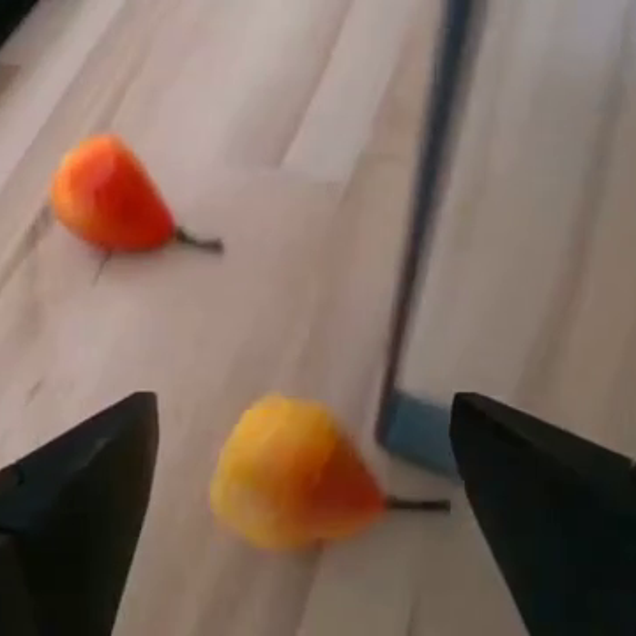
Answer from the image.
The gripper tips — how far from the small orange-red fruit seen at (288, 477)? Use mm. 12mm
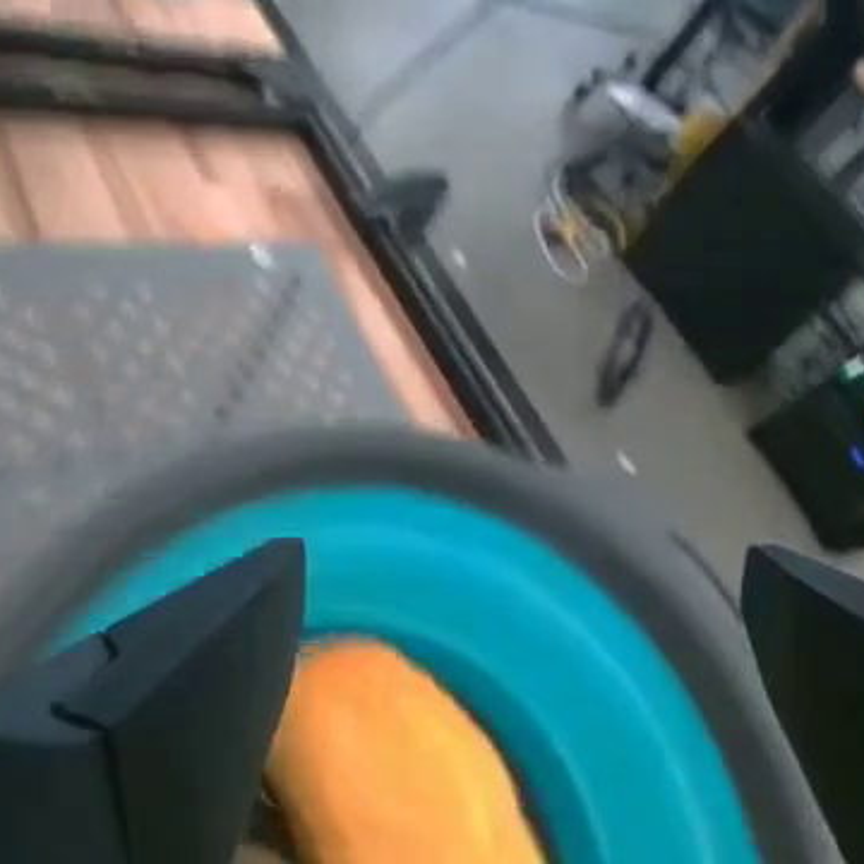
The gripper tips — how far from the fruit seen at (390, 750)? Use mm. 95mm
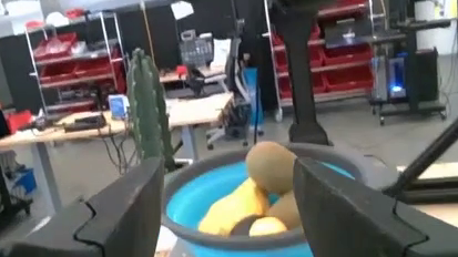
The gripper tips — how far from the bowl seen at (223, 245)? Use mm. 173mm
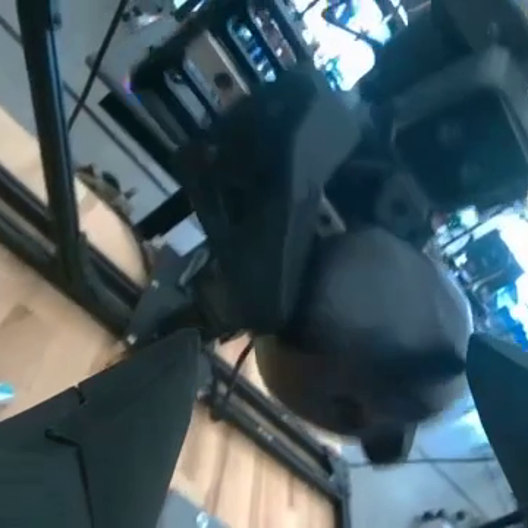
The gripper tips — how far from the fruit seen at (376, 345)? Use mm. 12mm
